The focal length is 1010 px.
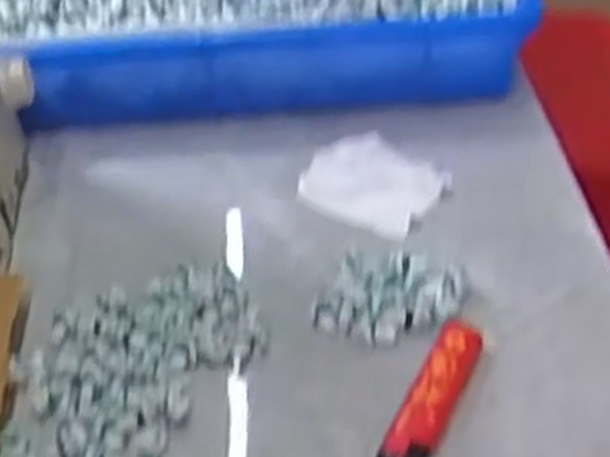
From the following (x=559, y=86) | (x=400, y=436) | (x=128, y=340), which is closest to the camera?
(x=400, y=436)

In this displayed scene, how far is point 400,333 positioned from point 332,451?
0.067 meters

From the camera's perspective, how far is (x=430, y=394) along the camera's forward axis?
41.8 cm

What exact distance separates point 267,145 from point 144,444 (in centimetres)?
21.9

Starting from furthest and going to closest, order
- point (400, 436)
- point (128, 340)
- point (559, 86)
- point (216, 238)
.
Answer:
point (559, 86)
point (216, 238)
point (128, 340)
point (400, 436)

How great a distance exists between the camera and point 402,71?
57.4cm

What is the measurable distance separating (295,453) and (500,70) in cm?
27.5

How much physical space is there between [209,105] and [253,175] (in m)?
0.070

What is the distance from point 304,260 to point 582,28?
2.303ft

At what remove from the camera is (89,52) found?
0.558m

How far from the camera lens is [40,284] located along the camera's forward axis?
0.482 metres

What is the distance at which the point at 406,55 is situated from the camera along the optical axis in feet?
1.849

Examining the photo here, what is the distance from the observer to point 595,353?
442mm

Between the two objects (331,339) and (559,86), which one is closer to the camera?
(331,339)

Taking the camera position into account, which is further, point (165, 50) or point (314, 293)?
point (165, 50)

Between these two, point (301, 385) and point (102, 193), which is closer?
point (301, 385)

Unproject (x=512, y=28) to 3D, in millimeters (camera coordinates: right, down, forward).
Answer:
(112, -109, 557)

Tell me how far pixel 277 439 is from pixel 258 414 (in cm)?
1.5

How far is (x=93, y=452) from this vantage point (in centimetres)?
41.0

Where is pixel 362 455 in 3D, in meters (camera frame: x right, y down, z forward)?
(0.023, 0.092, 0.412)

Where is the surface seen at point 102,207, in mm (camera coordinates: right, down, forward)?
(-110, -11, 541)

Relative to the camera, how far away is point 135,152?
1.910ft

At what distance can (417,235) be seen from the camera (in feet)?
1.680
